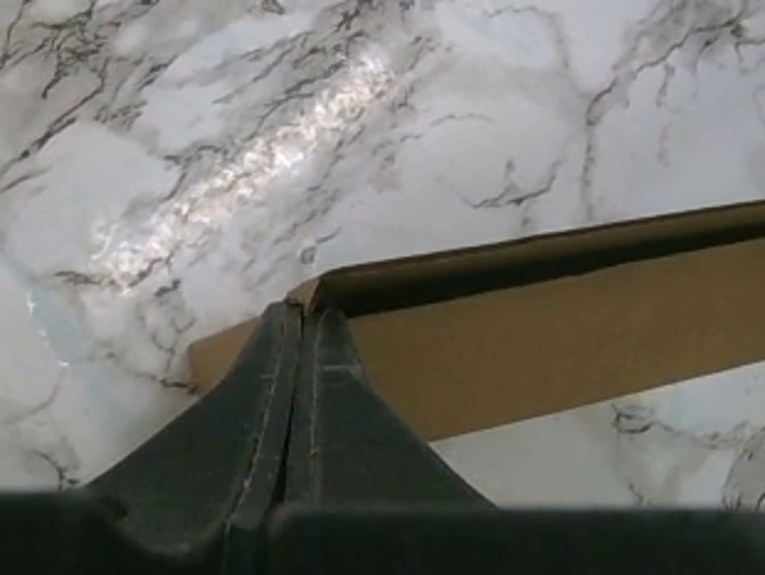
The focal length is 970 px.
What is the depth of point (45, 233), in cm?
22.9
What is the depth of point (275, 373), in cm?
11.3
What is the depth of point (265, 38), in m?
0.261
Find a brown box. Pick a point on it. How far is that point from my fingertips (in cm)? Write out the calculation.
Where the fingertips would meet: pixel (305, 331), depth ≈ 14.9 cm
Brown box: pixel (514, 331), depth ≈ 16.3 cm
Forward = object depth - fingertip depth = 16.3 - 14.9 = 1.4 cm
Right of the fingertips ≈ 3.4 cm
Down from the fingertips ≈ 0.2 cm
Straight-line distance = √(forward² + right² + down²) = √(1.4² + 3.4² + 0.2²) = 3.7 cm
